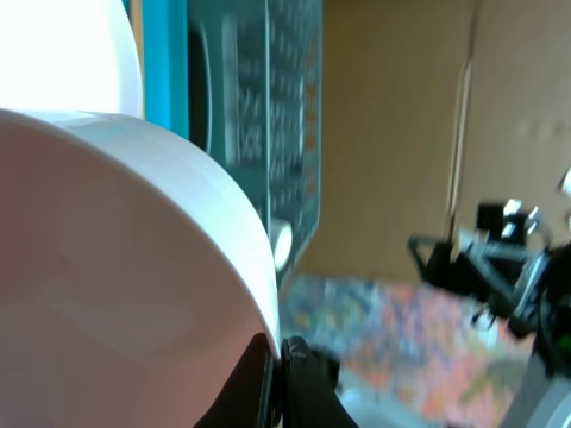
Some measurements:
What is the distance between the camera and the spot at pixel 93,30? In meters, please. 0.274 meters
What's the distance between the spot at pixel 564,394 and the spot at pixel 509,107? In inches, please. 28.9 inches
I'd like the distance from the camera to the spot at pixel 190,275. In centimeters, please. 13.5 centimeters
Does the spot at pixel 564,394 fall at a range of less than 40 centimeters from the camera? No
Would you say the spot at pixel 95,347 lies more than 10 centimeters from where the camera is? Yes
